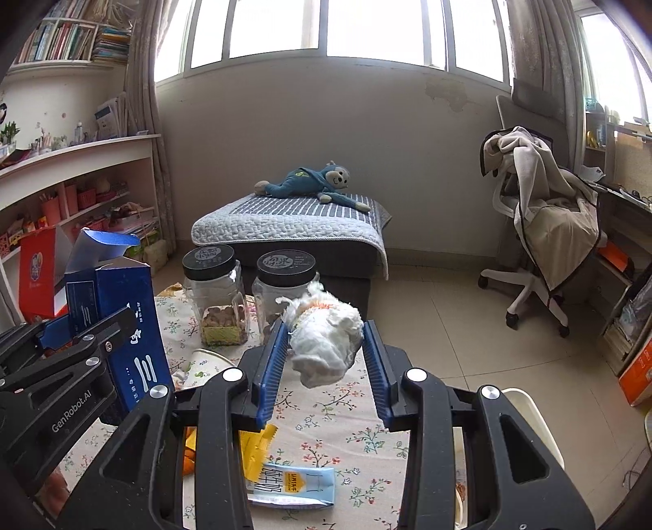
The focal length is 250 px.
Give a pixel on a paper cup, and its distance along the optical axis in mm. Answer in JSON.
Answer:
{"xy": [203, 365], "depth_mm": 311}

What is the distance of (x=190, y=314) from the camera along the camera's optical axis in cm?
47.6

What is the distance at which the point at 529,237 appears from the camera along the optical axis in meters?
0.638

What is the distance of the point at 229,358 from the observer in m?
0.392

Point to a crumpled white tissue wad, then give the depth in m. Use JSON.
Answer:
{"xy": [324, 343], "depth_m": 0.102}

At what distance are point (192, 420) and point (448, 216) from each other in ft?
4.426

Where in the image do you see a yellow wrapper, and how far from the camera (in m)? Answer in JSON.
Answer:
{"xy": [256, 449], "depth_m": 0.213}

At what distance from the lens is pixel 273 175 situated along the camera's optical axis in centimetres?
116.0

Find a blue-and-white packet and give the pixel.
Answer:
(291, 487)

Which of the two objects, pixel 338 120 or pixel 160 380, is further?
pixel 338 120

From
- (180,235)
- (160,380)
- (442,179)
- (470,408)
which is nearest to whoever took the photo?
(470,408)

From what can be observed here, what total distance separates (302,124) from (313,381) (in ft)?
3.895

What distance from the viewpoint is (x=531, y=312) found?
89.6 centimetres

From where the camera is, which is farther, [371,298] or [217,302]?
[371,298]

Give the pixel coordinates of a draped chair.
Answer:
[546, 228]

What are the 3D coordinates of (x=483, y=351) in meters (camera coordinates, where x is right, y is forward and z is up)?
(0.560, 0.733, -0.301)

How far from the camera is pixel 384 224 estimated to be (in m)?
0.999

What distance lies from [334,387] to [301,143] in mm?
1063

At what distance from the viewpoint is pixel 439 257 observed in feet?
4.188

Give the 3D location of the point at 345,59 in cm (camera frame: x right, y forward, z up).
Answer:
(8.8, 88.3, 96.9)

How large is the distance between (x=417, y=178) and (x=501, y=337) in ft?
2.678

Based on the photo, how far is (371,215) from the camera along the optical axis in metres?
0.793
